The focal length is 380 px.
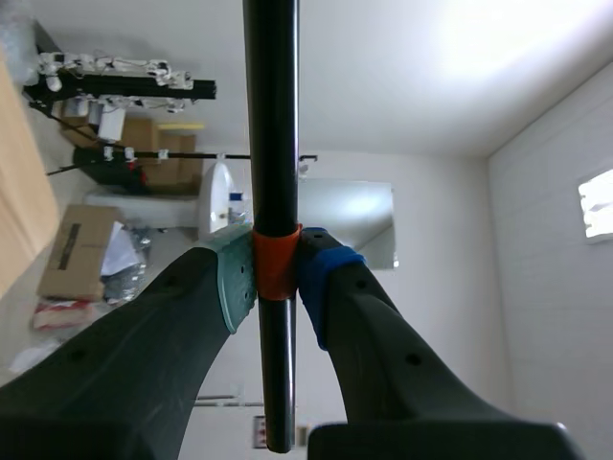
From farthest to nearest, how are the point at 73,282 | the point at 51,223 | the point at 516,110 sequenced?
the point at 516,110, the point at 73,282, the point at 51,223

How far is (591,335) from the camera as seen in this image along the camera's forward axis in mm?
1832

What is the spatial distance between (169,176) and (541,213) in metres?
2.288

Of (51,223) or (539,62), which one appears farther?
(539,62)

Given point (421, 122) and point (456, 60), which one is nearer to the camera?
point (456, 60)

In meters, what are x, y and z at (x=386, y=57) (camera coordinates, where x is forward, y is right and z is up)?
(1.771, 0.351, 0.807)

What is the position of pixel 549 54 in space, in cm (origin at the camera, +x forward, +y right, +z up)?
(167.0, 107.0, 78.5)

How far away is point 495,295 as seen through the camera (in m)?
2.627

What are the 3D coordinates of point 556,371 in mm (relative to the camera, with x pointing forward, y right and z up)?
(2073, 1365, -805)

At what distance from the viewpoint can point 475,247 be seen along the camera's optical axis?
105.71 inches

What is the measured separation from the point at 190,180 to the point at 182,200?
0.476 feet

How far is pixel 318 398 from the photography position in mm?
2425

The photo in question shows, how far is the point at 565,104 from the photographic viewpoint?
1977mm

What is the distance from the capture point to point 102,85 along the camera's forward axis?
170.4 centimetres

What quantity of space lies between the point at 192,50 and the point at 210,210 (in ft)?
2.786

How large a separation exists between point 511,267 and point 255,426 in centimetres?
195.6

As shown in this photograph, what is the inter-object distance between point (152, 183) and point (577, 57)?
7.786 feet

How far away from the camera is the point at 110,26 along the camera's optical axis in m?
1.621

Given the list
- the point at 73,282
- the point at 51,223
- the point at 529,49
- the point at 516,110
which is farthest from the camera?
the point at 516,110

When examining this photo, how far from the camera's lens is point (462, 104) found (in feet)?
6.948

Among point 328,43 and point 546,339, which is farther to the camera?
point 546,339

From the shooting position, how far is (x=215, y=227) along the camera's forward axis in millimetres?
2270

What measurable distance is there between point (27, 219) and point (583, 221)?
2221mm
